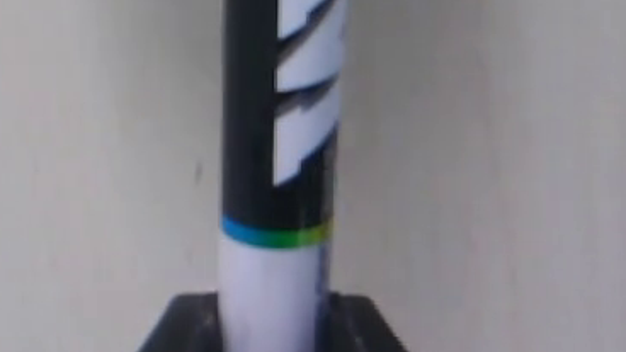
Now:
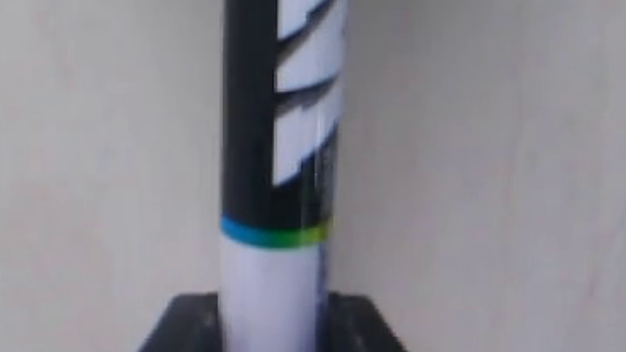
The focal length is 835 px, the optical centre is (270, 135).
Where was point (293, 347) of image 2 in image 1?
moved
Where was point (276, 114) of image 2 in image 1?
moved
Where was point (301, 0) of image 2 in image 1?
moved
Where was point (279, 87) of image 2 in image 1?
moved
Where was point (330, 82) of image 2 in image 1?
moved
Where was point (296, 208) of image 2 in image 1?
moved
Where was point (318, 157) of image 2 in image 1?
moved
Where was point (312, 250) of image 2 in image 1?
moved
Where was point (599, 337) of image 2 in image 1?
out of view
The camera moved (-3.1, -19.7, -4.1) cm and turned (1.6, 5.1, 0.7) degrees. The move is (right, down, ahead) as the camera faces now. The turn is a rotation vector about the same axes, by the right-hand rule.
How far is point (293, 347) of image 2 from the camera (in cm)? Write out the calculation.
Match in image 1: it moved, so can't triangulate
Depth ≈ 10.3 cm
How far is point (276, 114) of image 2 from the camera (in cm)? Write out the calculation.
Match in image 1: it moved, so can't triangulate
Depth ≈ 9.5 cm
